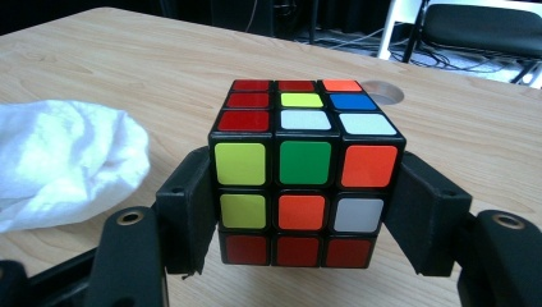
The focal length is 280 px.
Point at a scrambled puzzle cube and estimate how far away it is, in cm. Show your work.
Position in the image: (304, 173)
Opposite edges: (214, 173), (395, 173)
Size in pixels = 395 - 214 = 181 px
True size ~ 5.3 cm
Distance = focal length * true size / size in pixels = 280 * 5.3 / 181 = 8.2 cm
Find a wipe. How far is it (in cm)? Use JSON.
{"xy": [65, 159], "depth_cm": 12.6}
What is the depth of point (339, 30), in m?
1.972
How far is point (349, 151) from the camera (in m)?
0.077
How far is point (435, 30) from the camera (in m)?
0.898
